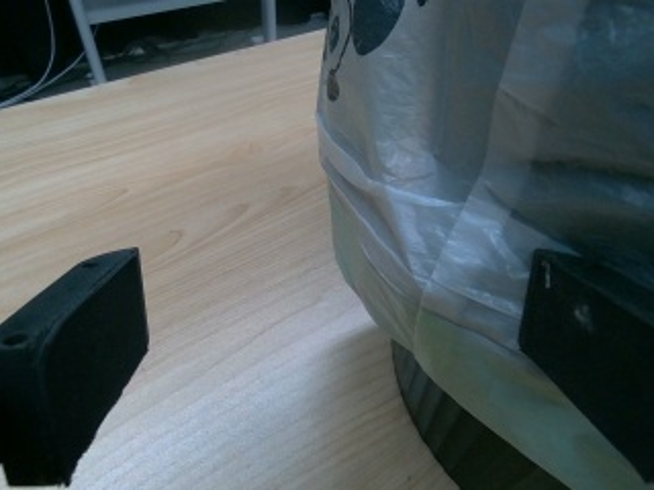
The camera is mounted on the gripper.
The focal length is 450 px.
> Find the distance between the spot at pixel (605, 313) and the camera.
about 73mm
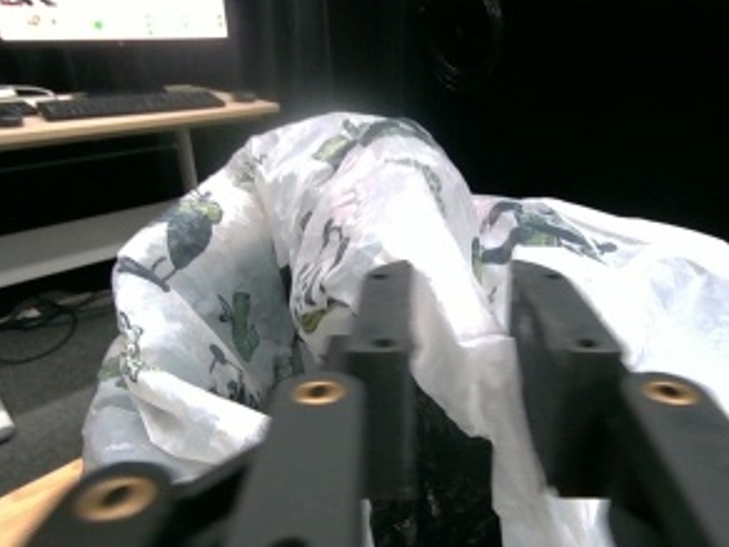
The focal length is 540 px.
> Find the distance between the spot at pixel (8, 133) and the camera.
about 1203mm
